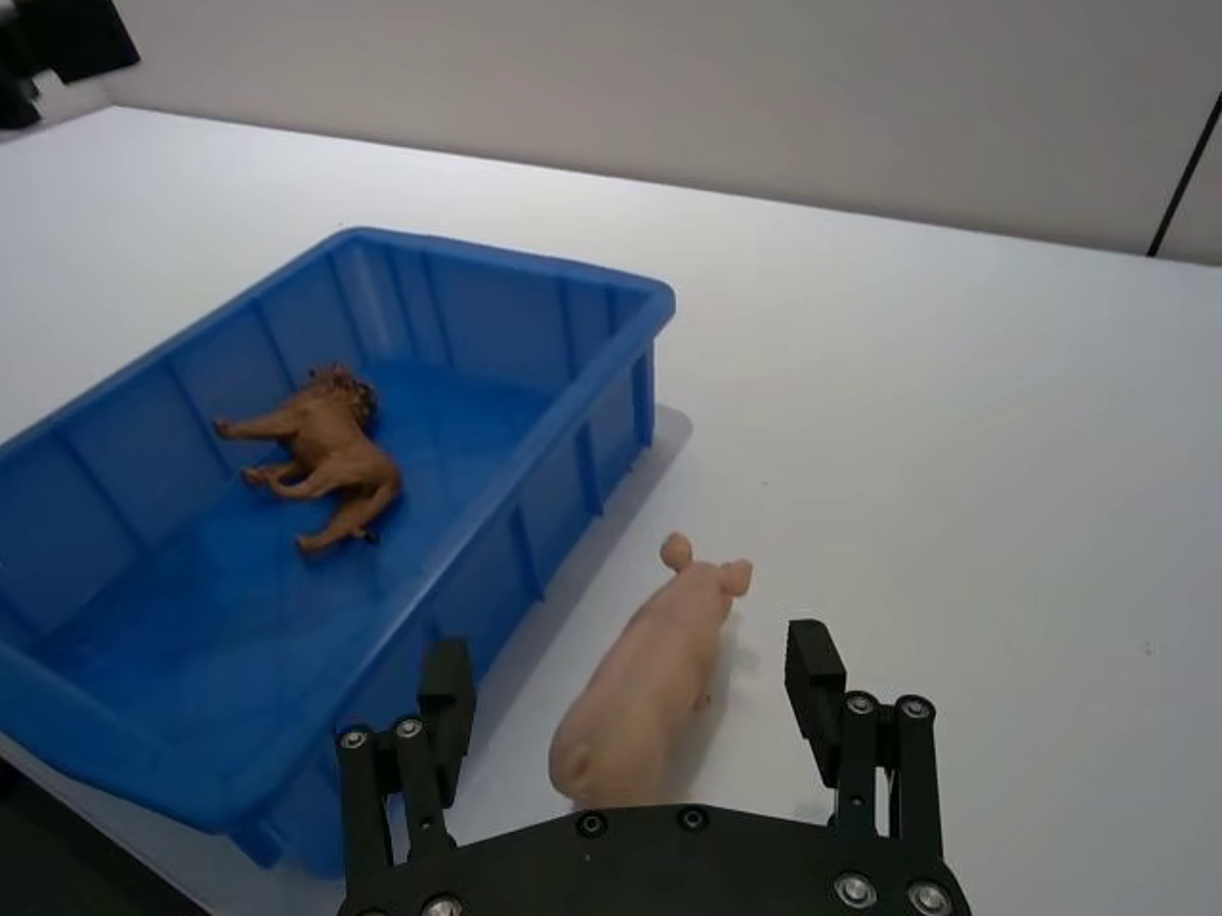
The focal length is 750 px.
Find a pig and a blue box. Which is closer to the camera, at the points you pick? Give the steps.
Pig: pixel (613, 743), depth ≈ 18.8 cm
Blue box: pixel (184, 659), depth ≈ 27.1 cm
Depths: 18.8 < 27.1
Closer: pig
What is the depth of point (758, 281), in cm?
44.3
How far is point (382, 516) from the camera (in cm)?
31.8
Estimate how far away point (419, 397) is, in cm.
37.4
